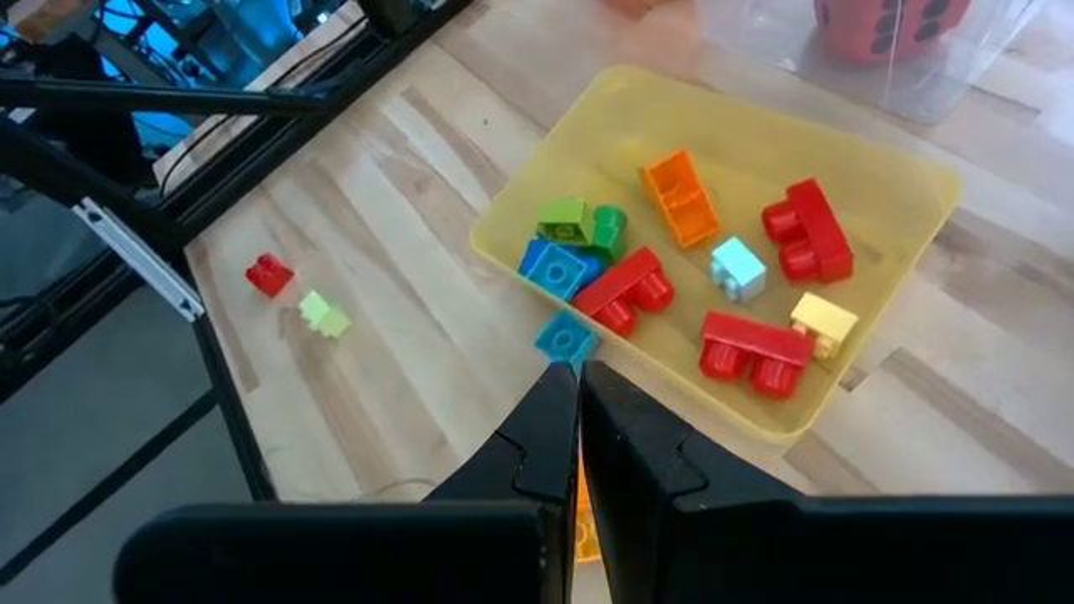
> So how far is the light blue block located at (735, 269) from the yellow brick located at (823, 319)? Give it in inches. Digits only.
2.4
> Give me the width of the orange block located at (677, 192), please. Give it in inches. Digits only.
1.3
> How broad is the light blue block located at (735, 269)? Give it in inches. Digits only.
1.1
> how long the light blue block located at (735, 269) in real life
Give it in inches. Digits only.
1.7
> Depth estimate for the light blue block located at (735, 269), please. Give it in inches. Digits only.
14.0
